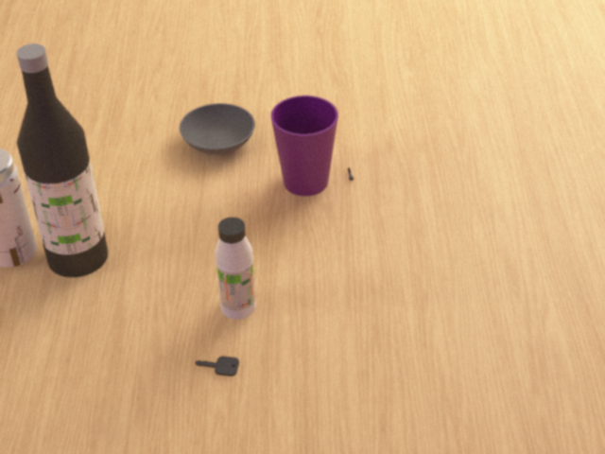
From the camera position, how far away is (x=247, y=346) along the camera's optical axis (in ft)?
3.870

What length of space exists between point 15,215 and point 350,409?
460mm

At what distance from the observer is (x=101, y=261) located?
4.184 feet

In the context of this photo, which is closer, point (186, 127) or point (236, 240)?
point (236, 240)

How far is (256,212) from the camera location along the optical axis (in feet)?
4.425

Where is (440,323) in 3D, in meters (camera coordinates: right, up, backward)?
(0.160, -0.112, -1.200)

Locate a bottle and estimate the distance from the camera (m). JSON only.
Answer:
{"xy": [234, 270], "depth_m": 1.156}

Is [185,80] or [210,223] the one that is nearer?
[210,223]

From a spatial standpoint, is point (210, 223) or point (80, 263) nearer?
point (80, 263)

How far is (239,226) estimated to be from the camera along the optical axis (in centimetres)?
113.8

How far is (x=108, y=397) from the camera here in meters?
1.129

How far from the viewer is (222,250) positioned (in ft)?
3.763

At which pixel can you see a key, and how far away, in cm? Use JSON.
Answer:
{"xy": [222, 365], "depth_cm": 115.5}

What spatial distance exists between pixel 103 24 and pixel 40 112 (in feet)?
2.008

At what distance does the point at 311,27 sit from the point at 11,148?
1.716 feet

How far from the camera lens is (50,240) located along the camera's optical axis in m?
1.229

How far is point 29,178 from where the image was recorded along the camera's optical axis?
1.171m

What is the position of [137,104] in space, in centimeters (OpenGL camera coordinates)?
(-24.4, 18.1, -153.0)

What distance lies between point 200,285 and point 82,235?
0.153 m
